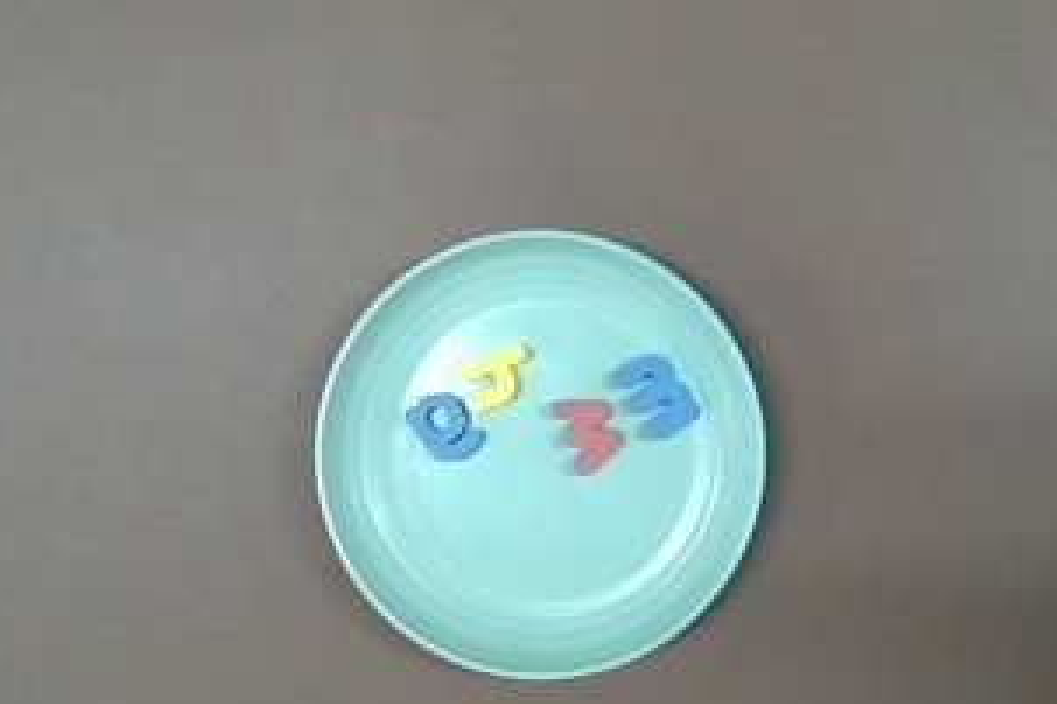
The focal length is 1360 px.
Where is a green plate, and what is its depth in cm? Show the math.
Position in the image: (372, 569)
Opposite edges: (313, 457), (768, 457)
Span in pixels = 768 - 313 = 455 px
Physical span ~ 20.2 cm
Distance from the camera = focal length * physical span / span in pixels = 1360 * 20.2 / 455 = 60.4 cm
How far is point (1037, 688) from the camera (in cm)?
62.8
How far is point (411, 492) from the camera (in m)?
0.619
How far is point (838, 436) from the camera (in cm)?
62.4
